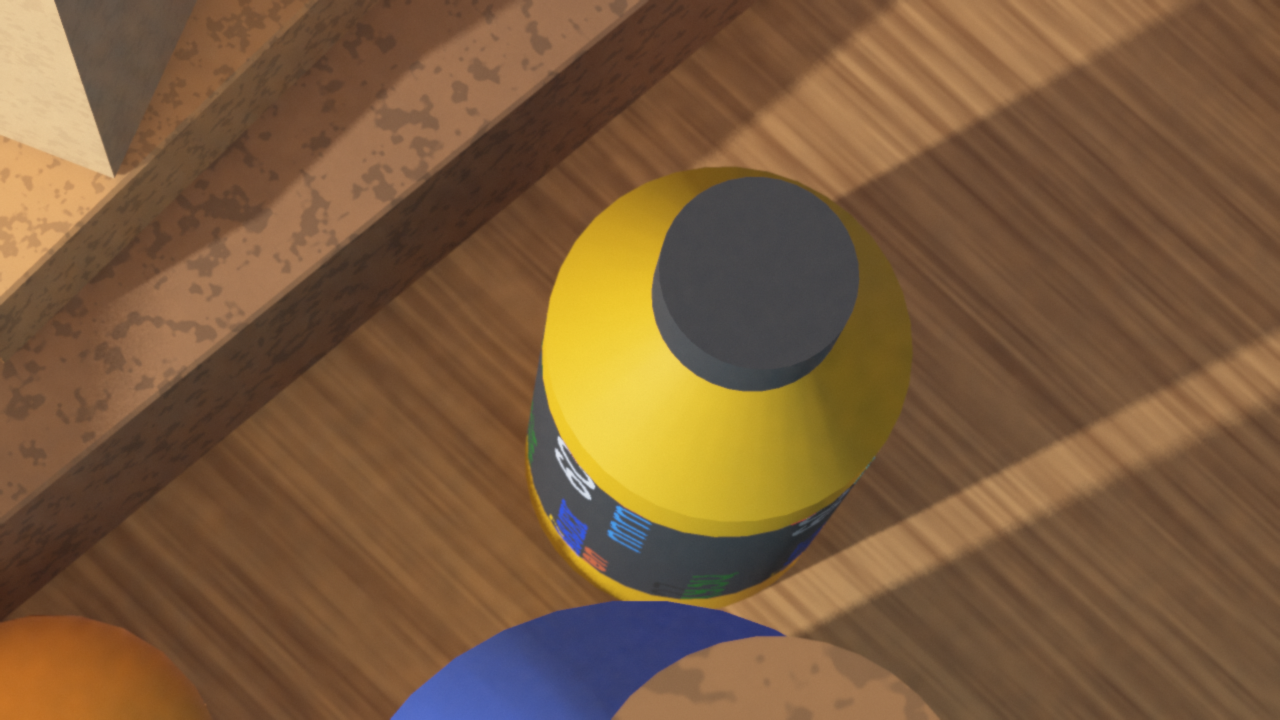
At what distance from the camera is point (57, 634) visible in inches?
17.28

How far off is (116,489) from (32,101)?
94 millimetres

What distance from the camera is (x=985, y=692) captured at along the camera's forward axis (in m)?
0.50

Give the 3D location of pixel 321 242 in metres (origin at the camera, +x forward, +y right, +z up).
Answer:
(0.450, -0.055, 0.020)

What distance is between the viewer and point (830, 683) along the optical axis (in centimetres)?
19.0

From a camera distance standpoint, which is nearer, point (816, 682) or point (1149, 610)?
point (816, 682)

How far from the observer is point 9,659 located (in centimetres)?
43.3

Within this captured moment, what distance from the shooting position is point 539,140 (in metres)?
0.49

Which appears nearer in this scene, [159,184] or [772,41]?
[159,184]

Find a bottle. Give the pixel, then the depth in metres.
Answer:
(711, 384), 0.396 metres

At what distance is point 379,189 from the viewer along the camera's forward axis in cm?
45.4

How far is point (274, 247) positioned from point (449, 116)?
0.128 feet

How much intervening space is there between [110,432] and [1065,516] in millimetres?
187

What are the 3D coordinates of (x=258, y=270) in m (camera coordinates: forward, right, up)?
(0.448, -0.066, 0.015)

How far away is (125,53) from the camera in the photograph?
399 millimetres

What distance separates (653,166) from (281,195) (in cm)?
9.4

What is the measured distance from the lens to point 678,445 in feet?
1.33

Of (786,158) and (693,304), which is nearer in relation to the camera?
(693,304)
